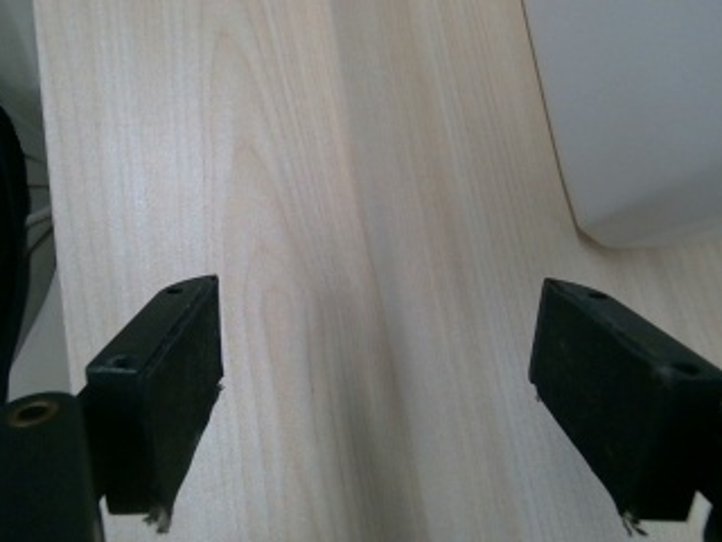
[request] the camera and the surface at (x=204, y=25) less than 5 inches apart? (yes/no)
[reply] No
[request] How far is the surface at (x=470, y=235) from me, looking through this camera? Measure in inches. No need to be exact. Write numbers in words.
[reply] Seven inches
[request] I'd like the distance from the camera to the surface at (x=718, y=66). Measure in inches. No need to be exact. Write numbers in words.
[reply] Four inches
